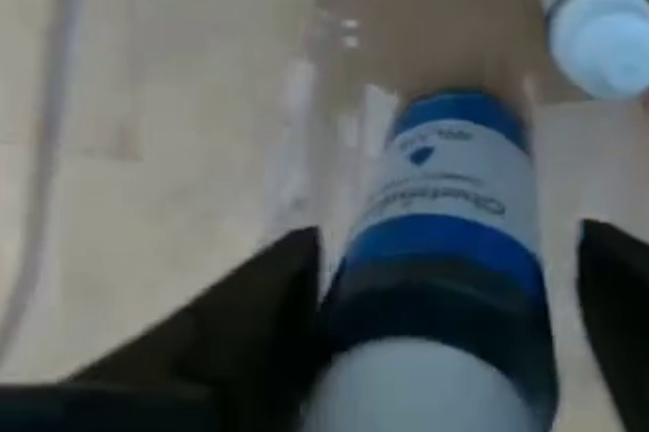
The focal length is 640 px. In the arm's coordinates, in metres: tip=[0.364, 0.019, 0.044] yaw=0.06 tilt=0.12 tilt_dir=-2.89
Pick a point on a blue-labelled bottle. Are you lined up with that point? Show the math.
Blue-labelled bottle: at (438, 194)
Going straight down, the gripper lands at: (449, 134)
Gap right in the image ≈ -0.001 m
Gap up in the image ≈ 0.013 m, after correcting for the viewing angle (in raw pixels, the point is below the landing spot)
Image right, in the arm's axes = (cos(yaw), sin(yaw)) = (cos(0.06), sin(0.06)) = (0.998, 0.060)
Image up, in the arm's axes = (-sin(yaw), cos(yaw)) = (-0.060, 0.998)
Move = gap right * image right + gap up * image up = -0.001 * (0.998, 0.060) + 0.013 * (-0.060, 0.998) = (-0.002, 0.013) m
Target = tip + move = (0.364, 0.019) + (-0.002, 0.013) = (0.362, 0.032) m
Length of the move = sqrt((-0.002)^2 + 0.013^2) = 0.013 m
Lined up (within 0.02 m)? 0.013 < 0.02, so yes
